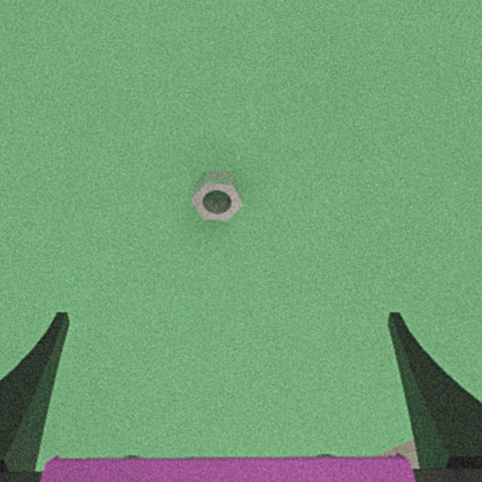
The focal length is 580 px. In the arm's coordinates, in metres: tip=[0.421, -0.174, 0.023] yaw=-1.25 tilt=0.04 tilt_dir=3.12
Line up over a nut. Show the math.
Nut: at (217, 205)
Going straight down, the gripper lands at: (233, 169)
Gap right in the image ≈ -0.005 m
Gap up in the image ≈ -0.013 m
Image right, in the arm's axes = (cos(yaw), sin(yaw)) = (cos(-1.25), sin(-1.25)) = (0.315, -0.949)
Image up, in the arm's axes = (-sin(yaw), cos(yaw)) = (0.949, 0.315)
Move = gap right * image right + gap up * image up = -0.005 * (0.315, -0.949) + (-0.013) * (0.949, 0.315) = (-0.014, 0.001) m
Goal = tip + move = (0.421, -0.174) + (-0.014, 0.001) = (0.407, -0.173) m
Length of the move = sqrt((-0.014)^2 + 0.001^2) = 0.014 m
Lined up already (within 0.02 m)? 0.014 < 0.02, so yes
